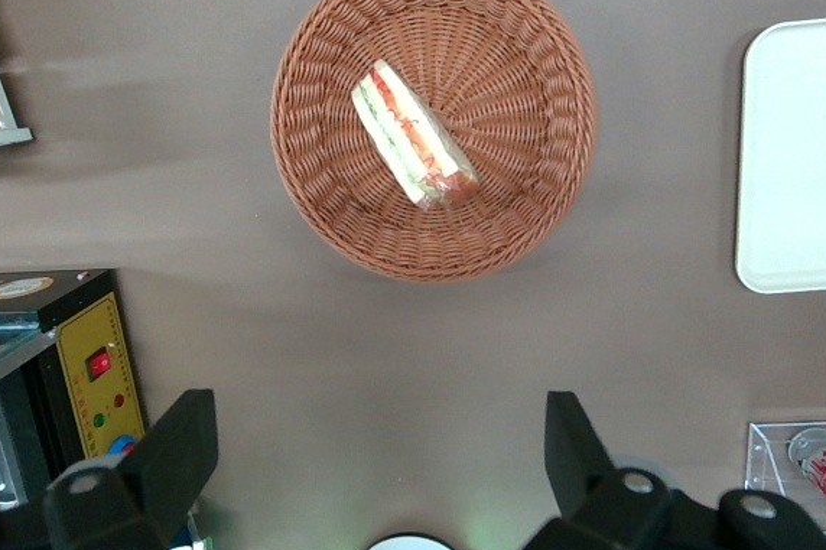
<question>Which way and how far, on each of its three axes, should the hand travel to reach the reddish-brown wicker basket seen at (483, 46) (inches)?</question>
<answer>2.6 in right, 6.0 in up and 15.3 in forward.</answer>
